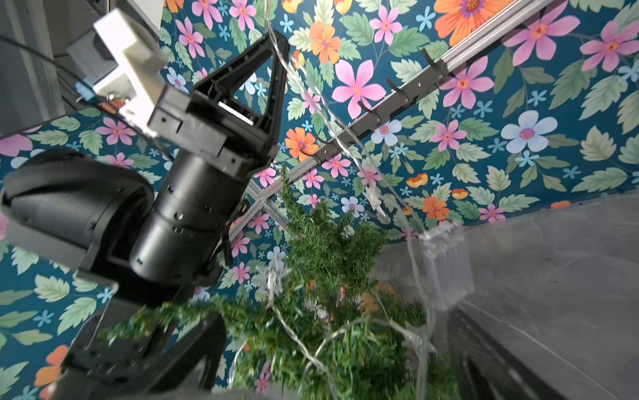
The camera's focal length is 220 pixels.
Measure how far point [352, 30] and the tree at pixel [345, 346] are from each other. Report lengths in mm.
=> 514mm
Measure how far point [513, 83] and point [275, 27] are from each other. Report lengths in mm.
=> 508mm
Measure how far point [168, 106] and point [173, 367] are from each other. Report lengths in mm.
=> 130mm
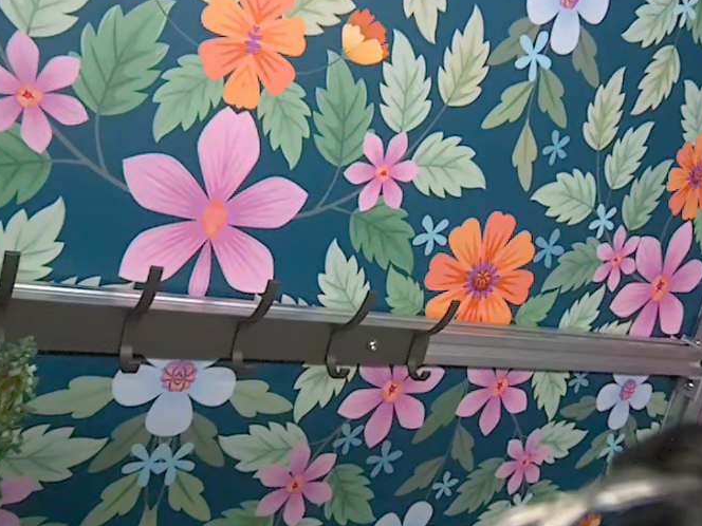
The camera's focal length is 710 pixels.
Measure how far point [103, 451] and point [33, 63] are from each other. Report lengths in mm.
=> 262mm
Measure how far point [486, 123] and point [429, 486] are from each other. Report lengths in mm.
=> 338mm
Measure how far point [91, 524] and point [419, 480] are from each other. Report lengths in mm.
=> 288mm
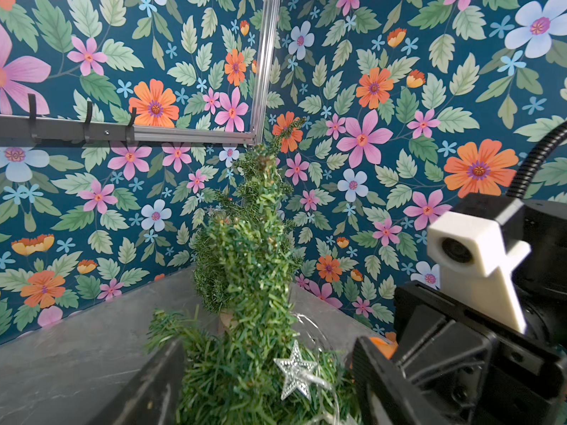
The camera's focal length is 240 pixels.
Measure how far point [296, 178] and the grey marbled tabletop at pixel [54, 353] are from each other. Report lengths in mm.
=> 718mm
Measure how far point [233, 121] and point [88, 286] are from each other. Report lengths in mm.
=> 582mm
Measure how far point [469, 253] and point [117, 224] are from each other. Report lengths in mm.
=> 676mm
